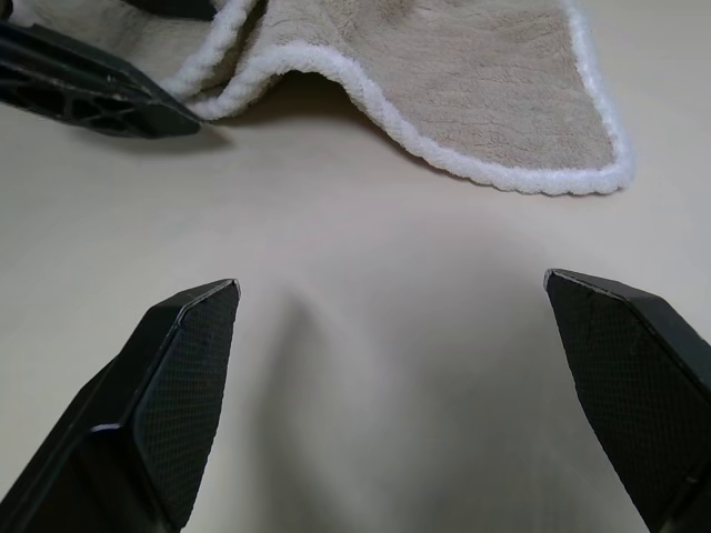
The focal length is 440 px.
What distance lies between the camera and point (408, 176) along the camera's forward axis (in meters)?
0.167

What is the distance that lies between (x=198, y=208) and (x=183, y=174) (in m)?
0.018

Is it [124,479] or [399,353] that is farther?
[399,353]

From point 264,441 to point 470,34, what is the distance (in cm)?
22.3

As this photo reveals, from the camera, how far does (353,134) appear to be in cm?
17.9

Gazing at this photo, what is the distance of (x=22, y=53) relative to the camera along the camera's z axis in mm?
131

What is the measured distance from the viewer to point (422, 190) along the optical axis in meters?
0.162

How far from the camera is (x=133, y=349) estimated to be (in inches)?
2.55

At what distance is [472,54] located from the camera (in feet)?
0.718

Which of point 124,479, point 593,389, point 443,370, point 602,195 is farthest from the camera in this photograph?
point 602,195

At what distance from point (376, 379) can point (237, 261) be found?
57mm

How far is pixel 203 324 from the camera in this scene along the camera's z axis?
7.9cm

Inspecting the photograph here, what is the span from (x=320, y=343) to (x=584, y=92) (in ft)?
0.580

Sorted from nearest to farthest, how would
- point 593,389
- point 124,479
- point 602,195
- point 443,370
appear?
point 124,479 → point 593,389 → point 443,370 → point 602,195

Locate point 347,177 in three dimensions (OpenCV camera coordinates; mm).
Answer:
(-1, -33, 164)

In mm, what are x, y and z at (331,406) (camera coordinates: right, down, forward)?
(-5, 37, 114)

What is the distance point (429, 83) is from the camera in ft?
0.659

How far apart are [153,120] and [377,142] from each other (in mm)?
83

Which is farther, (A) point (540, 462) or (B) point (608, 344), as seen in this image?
(A) point (540, 462)

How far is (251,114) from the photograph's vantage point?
18.3 centimetres

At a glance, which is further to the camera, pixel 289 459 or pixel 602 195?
pixel 602 195

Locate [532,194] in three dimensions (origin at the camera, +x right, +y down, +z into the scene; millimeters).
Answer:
(68, -26, 164)

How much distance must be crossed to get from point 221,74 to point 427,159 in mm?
90
